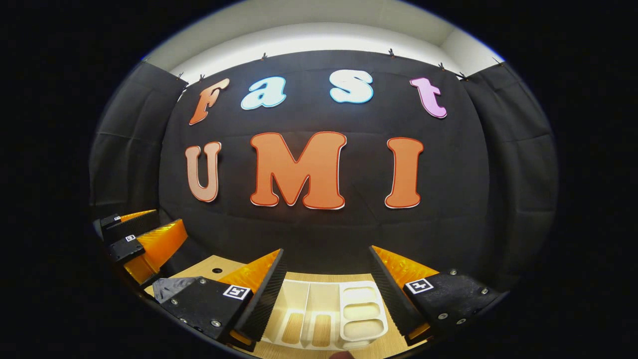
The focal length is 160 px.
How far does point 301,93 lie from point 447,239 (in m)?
1.00

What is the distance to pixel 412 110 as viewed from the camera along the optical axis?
1.742 feet

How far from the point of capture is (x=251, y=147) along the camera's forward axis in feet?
1.95

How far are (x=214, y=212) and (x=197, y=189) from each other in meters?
0.17

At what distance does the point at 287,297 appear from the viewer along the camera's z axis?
1.175ft

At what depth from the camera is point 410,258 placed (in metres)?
0.58

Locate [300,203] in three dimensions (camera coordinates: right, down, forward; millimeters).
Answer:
(-73, 85, 590)

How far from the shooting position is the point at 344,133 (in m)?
0.56

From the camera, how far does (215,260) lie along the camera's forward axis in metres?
0.65

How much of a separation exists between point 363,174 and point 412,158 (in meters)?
0.21

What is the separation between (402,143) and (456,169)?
1.035 ft

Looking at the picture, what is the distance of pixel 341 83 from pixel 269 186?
1.881 ft

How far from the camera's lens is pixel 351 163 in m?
0.56

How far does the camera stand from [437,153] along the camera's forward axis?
530mm

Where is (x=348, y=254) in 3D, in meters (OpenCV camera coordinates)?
(0.116, 0.330, 0.599)

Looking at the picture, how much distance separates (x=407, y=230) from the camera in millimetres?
563

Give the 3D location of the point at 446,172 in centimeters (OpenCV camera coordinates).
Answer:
(54.5, -5.5, 53.1)

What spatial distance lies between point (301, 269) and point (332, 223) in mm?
302
